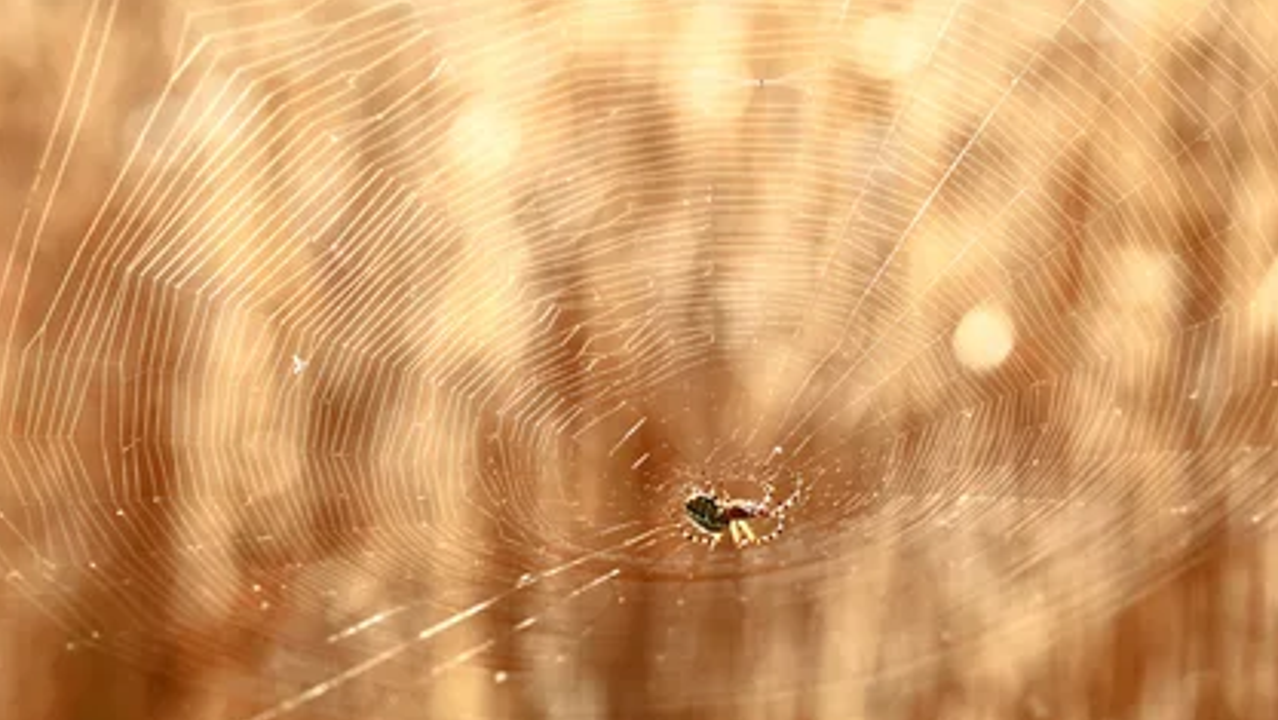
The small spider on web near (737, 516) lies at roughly 29.8 cm from the camera.
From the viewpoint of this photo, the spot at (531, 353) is 26.8 cm away.
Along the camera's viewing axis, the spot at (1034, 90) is 26.3 cm out.
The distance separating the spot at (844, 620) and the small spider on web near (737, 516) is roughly 2.7 cm.
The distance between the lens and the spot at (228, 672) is 27.9 cm.
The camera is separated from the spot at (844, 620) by 28.1 cm.
